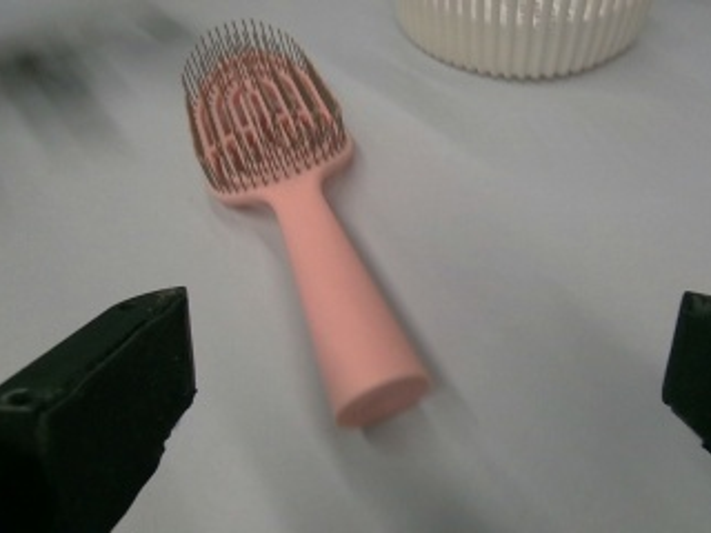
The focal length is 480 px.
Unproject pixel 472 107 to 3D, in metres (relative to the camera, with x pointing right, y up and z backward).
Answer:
(0.060, 0.082, -0.245)

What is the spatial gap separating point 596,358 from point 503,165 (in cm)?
9.9

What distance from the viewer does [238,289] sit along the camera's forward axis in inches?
7.78

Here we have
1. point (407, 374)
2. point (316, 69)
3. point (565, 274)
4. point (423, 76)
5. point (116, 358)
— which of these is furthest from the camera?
point (316, 69)

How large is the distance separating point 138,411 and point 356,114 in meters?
0.21

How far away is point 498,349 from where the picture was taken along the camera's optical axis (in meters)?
0.16

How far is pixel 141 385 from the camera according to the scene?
0.240 feet

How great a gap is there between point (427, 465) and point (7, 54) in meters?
0.42

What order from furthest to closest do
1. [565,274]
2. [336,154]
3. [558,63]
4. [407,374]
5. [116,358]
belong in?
[558,63]
[336,154]
[565,274]
[407,374]
[116,358]

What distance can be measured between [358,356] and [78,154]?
22.4 centimetres

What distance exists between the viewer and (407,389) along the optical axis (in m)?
0.14

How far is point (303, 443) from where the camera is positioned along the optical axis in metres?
0.15

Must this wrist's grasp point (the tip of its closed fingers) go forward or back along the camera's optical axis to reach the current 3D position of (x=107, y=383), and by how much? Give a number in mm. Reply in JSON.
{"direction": "back", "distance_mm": 46}

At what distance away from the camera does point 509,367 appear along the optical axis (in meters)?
0.16

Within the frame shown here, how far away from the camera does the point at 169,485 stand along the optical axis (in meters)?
0.15

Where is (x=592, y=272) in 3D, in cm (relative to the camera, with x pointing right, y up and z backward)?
(8.8, -0.2, -17.5)

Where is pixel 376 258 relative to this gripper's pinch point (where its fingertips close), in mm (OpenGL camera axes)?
(-6, 10, -84)

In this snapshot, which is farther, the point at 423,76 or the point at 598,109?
the point at 423,76

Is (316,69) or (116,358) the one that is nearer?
(116,358)

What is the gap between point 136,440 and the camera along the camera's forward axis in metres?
0.07

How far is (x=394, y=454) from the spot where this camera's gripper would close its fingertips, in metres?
0.06

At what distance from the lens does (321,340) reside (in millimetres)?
149

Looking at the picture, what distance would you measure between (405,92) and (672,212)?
146 mm

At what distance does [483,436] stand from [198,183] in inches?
7.02

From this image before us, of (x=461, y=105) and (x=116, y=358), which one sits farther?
(x=461, y=105)

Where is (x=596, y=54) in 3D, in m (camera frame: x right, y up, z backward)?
(0.123, 0.108, -0.238)

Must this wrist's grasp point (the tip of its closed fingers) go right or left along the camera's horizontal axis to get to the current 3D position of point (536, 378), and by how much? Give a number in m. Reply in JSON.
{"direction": "right", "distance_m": 0.045}
